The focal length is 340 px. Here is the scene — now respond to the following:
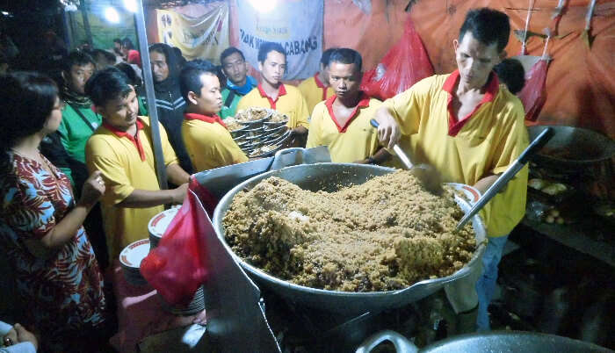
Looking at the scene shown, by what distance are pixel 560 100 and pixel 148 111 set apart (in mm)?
3575

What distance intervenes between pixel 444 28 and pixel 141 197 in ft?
13.5

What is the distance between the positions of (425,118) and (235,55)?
10.1 feet

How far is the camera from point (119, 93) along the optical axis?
2.22m

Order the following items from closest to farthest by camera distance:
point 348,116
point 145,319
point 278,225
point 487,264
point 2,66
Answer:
point 278,225
point 145,319
point 487,264
point 348,116
point 2,66

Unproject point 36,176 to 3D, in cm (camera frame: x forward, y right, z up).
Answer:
(178, -142, 0)

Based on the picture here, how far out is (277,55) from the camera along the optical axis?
411 cm

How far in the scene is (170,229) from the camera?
131cm

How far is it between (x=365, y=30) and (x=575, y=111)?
11.5ft

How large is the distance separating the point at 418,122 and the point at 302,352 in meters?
1.84

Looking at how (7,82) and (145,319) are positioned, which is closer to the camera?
(145,319)

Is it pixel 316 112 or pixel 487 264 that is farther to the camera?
pixel 316 112

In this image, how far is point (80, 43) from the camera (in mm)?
5855

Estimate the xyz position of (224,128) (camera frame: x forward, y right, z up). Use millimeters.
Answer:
(2643, -645, 372)

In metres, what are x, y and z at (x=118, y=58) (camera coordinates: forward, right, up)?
(4.64, -2.58, 1.61)

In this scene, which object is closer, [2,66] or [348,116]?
[348,116]

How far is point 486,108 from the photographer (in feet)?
6.60

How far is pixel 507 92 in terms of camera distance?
2.05 m

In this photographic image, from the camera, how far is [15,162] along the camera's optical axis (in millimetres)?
1736

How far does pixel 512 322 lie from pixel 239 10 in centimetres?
583

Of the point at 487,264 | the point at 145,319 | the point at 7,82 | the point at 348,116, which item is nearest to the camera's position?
the point at 145,319

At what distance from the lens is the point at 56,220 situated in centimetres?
187

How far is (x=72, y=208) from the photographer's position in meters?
1.96
